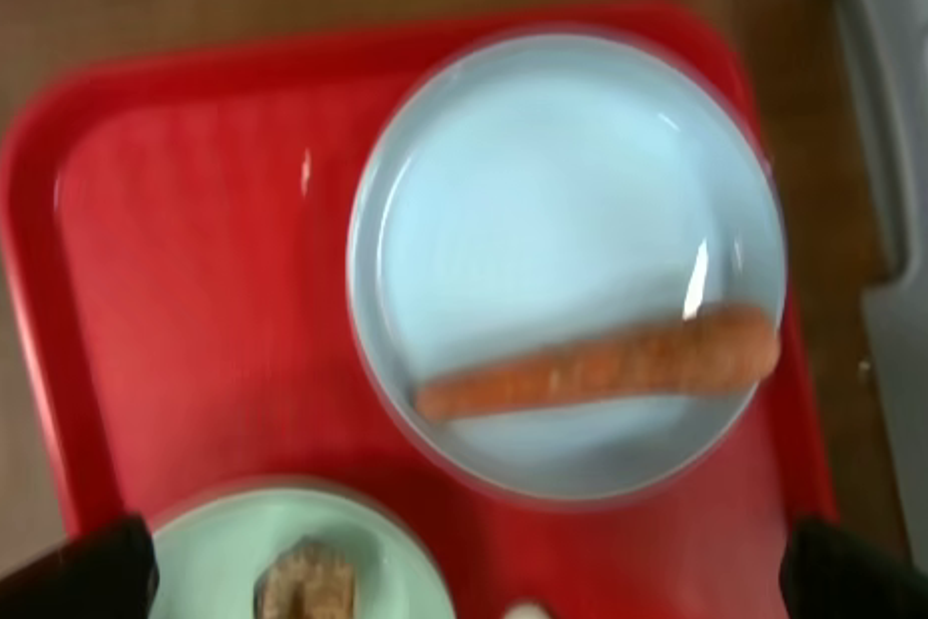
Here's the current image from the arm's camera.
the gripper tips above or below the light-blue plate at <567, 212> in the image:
below
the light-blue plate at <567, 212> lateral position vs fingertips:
right: 40 millimeters
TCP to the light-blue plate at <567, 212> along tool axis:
196 millimeters
